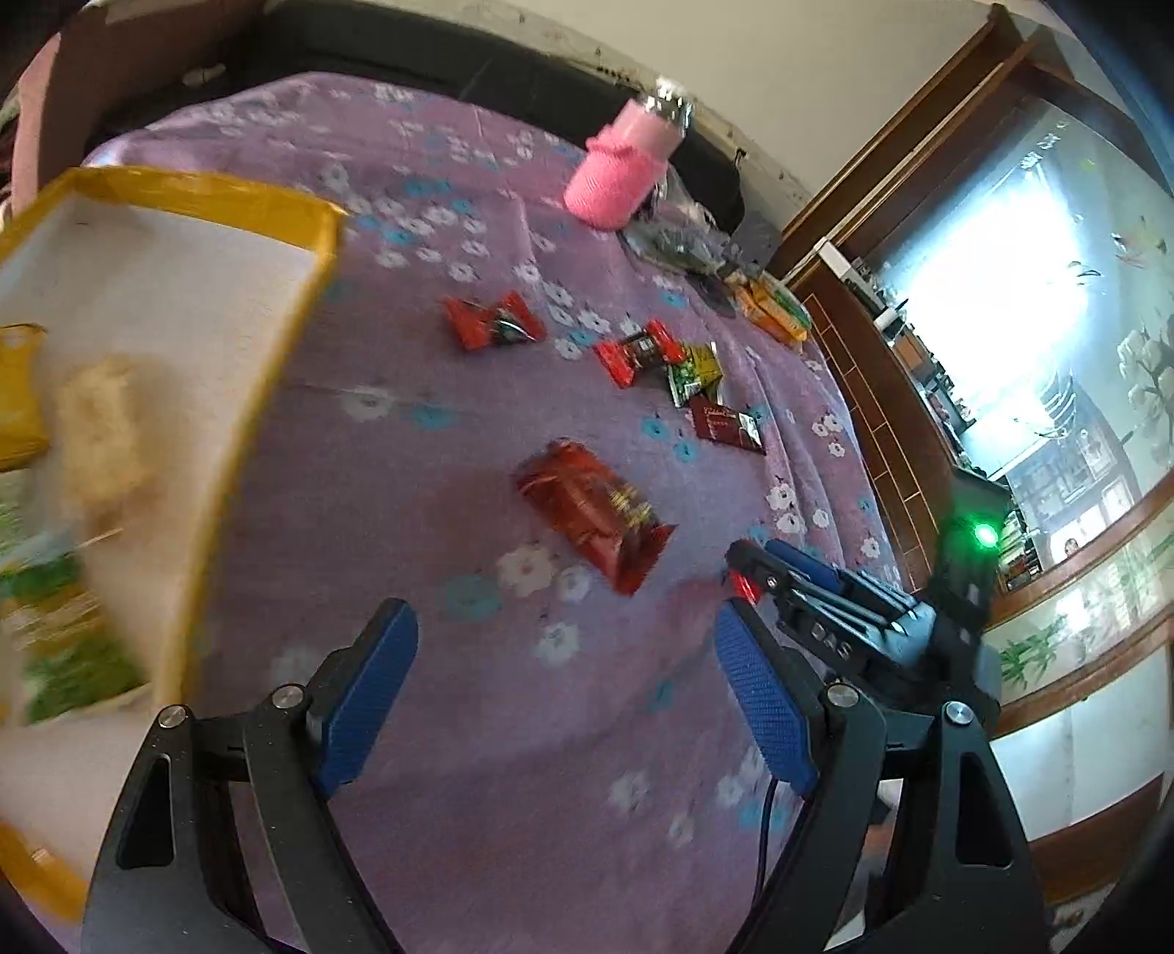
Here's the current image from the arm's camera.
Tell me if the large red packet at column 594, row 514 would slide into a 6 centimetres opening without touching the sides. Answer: yes
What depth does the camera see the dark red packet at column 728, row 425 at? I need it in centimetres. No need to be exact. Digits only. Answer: 33
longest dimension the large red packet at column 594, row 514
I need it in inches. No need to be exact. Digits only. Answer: 3
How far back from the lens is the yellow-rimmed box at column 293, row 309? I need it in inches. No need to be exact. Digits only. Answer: 6
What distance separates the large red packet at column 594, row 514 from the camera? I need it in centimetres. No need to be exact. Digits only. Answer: 20
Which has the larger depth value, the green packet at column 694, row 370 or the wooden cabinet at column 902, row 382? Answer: wooden cabinet
